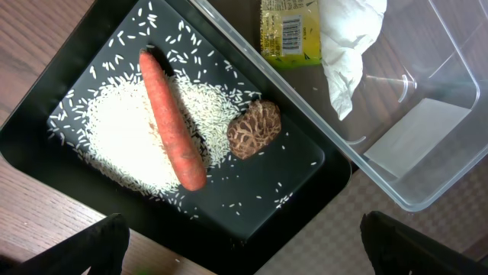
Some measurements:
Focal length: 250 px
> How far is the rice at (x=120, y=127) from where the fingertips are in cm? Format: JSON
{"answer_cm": 19.0}
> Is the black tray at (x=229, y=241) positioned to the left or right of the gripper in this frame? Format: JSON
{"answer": "left"}
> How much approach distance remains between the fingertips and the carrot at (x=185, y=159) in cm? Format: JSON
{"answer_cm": 12.7}
